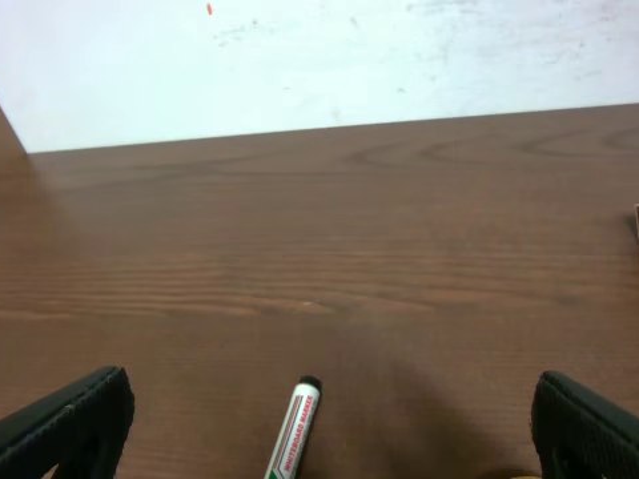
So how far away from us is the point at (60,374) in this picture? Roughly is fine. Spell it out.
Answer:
three hundred sixteen millimetres
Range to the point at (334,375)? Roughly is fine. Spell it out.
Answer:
two hundred eighty-three millimetres
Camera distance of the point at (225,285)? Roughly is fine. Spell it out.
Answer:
three hundred sixty-nine millimetres
